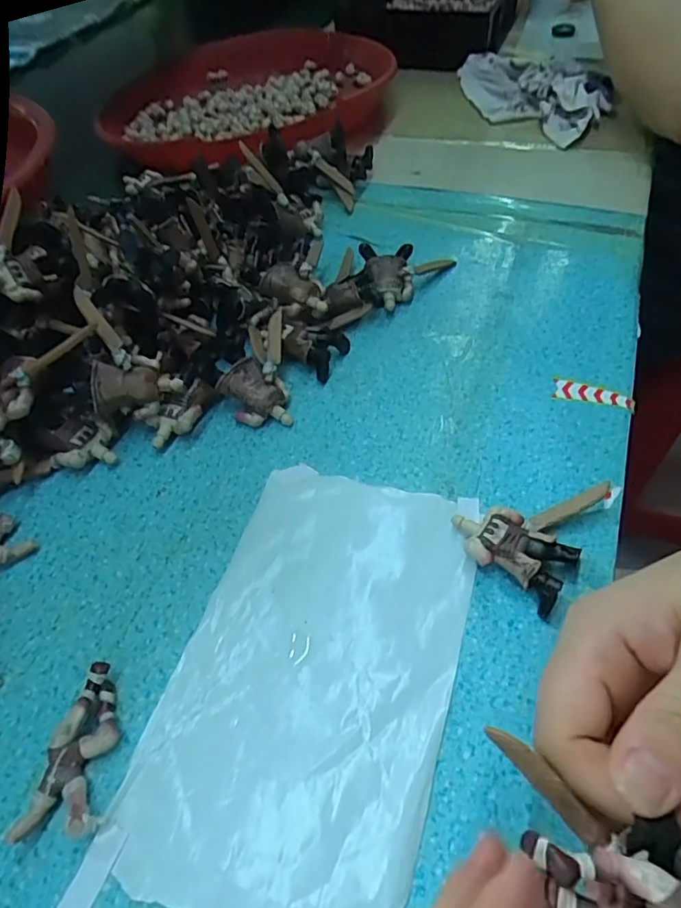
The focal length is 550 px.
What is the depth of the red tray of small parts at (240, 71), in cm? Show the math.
Edge pixels: (96, 131), (398, 65)
Actual span: about 31.9 cm
Apparent span = sqrt((398 - 96)^2 + (131 - 65)^2) = 309 px
Depth = focal length * actual span / apparent span = 550 * 31.9 / 309 = 56.8 cm
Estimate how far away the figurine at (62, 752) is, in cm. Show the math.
Edge pixels: (104, 661), (19, 841)
Actual span: about 8.1 cm
Apparent span = sqrt((104 - 19)^2 + (841 - 661)^2) = 199 px
Depth = focal length * actual span / apparent span = 550 * 8.1 / 199 = 22.4 cm
